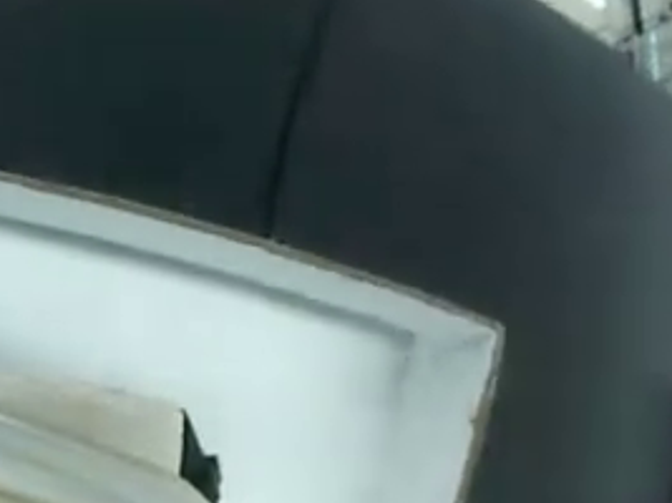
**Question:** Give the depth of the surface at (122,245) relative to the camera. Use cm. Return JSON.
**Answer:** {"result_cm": 31.3}

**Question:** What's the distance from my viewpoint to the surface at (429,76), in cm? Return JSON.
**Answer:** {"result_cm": 41.6}

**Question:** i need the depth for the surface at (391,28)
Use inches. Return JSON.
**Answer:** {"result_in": 16.3}

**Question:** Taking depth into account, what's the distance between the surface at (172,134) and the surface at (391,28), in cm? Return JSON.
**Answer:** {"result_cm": 20.0}

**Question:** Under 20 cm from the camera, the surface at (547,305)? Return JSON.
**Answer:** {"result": false}

